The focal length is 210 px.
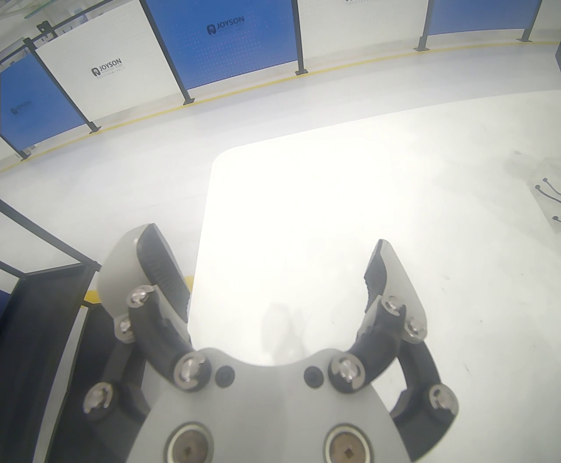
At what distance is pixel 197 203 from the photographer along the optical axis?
1.581 meters

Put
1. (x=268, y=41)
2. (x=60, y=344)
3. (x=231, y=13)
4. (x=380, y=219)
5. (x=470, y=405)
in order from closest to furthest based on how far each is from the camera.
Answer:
(x=470, y=405) < (x=380, y=219) < (x=60, y=344) < (x=231, y=13) < (x=268, y=41)

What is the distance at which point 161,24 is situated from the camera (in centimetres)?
209.8

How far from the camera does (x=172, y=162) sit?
199.0 centimetres

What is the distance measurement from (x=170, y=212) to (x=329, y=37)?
8.942 ft

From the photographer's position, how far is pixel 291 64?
2.565 metres

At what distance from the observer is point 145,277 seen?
91 mm

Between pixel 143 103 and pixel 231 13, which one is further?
pixel 143 103

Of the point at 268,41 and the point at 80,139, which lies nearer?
the point at 268,41

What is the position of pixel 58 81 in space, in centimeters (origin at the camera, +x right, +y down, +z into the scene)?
(-270.4, -189.2, 236.1)

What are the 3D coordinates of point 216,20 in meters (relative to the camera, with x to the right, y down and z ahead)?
(-0.609, -2.308, 2.152)

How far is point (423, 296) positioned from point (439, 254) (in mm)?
61

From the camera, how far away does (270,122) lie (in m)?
2.014

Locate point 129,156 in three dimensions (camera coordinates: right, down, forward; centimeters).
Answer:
(-157.4, -82.4, 225.2)

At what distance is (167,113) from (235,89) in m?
0.951

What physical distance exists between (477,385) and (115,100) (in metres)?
3.811

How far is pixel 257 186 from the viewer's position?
0.385 metres

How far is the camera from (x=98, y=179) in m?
2.117

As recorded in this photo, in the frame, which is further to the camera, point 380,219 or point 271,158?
point 271,158

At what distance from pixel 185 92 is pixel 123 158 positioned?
1.169 metres

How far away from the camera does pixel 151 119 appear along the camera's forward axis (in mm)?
2676

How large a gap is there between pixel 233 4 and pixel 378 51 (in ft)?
5.877

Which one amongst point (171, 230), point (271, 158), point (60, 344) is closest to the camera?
point (271, 158)
